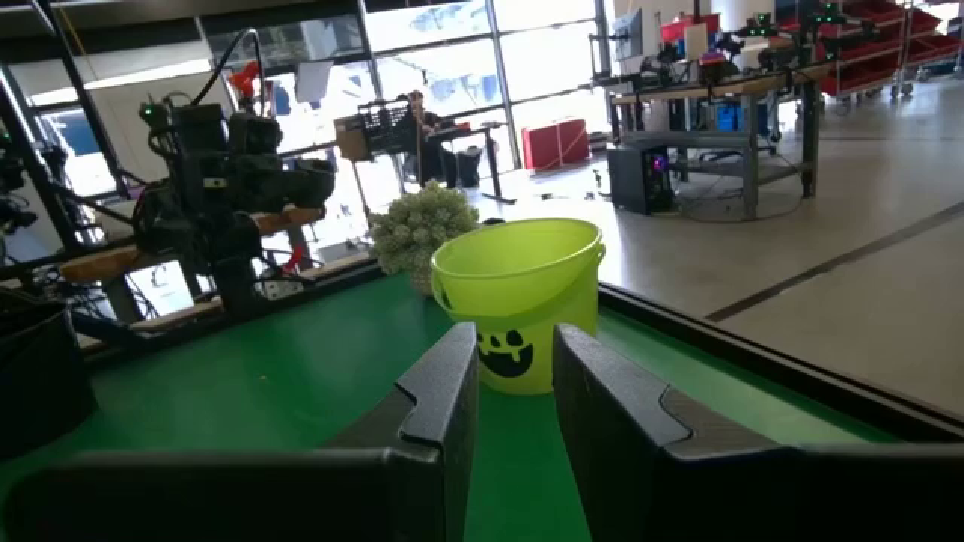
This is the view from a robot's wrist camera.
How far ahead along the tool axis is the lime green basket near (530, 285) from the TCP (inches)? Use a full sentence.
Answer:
Along where the gripper points, the separation between its tips and the lime green basket near (530, 285) is 8.0 inches.
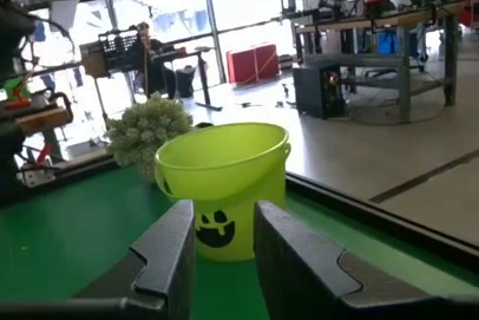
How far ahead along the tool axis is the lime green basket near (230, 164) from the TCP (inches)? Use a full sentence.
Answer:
Along where the gripper points, the separation between its tips and the lime green basket near (230, 164) is 7.3 inches.
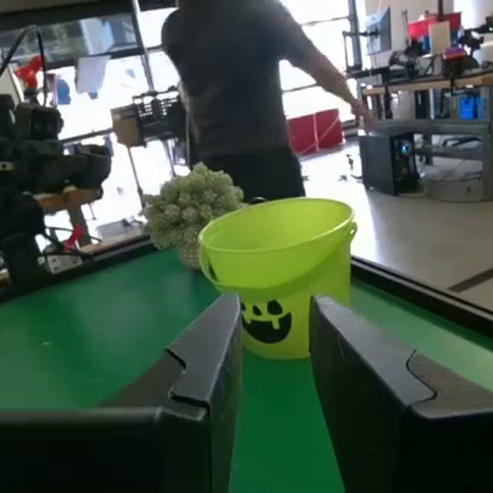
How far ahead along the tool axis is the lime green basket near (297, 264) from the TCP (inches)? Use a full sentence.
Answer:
Along where the gripper points, the separation between its tips and the lime green basket near (297, 264) is 8.0 inches.
